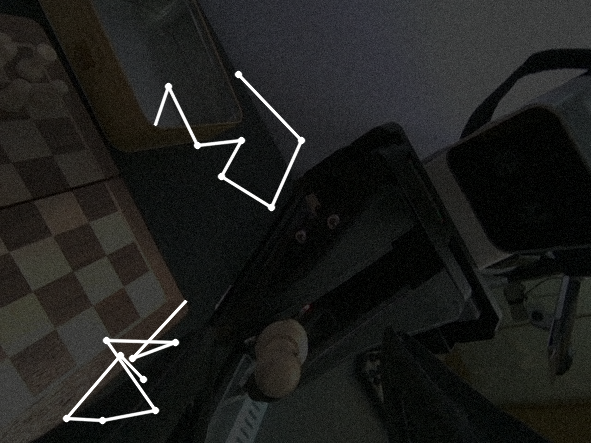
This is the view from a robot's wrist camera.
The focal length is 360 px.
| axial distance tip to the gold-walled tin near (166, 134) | 29.8 centimeters |
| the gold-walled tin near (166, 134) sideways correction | 13.8 centimeters to the left |
